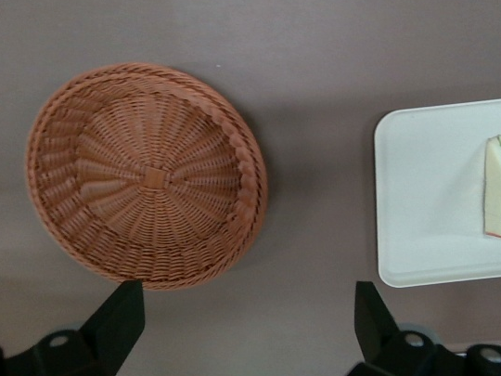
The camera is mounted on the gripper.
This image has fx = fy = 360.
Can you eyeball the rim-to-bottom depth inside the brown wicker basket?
4.6 cm

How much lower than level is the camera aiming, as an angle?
69°

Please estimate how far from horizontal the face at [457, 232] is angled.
0°

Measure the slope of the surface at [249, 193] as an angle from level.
59°

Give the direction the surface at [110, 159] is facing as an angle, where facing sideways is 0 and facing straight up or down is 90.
88°

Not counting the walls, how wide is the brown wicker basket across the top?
27.4 cm

